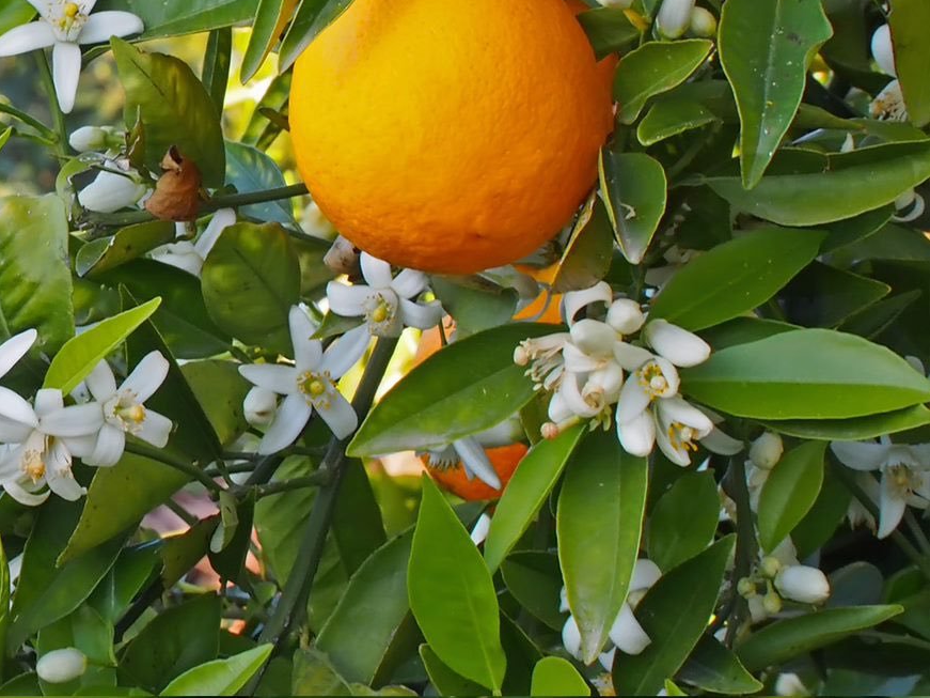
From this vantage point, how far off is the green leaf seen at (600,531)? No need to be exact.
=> 485mm.
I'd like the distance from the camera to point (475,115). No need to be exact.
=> 485mm.
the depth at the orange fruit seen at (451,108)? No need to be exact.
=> 484mm.
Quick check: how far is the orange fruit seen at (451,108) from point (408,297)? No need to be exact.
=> 90mm.
